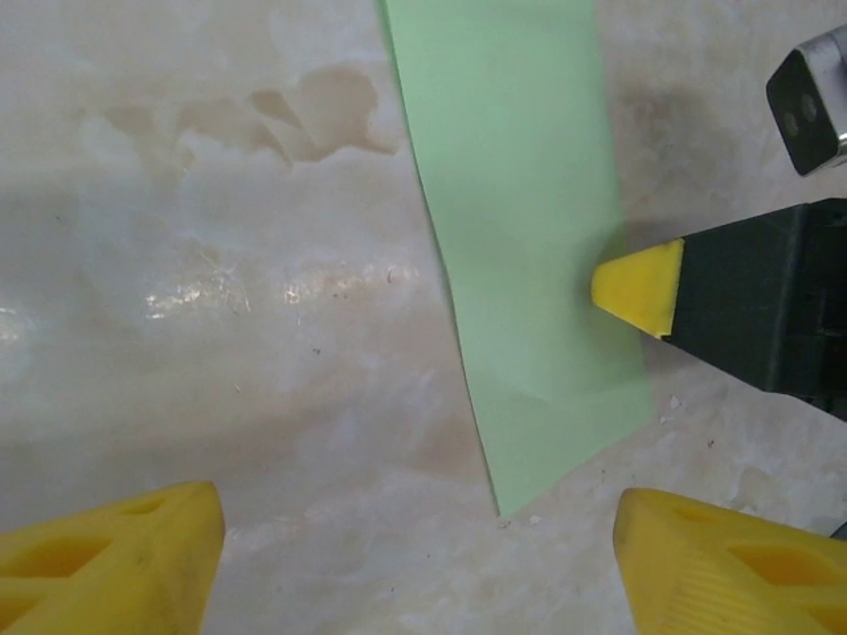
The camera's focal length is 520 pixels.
I'd like to know the vertical offset, gripper frame, from my fingers' line to the paper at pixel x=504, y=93. Tell me briefly. Answer: Should be 2.5in up.
What is the distance between the camera and the paper? Tell me briefly. Answer: Estimated at 7.5in.
Check whether the paper lies right of the TCP. (yes/no) Answer: Yes.
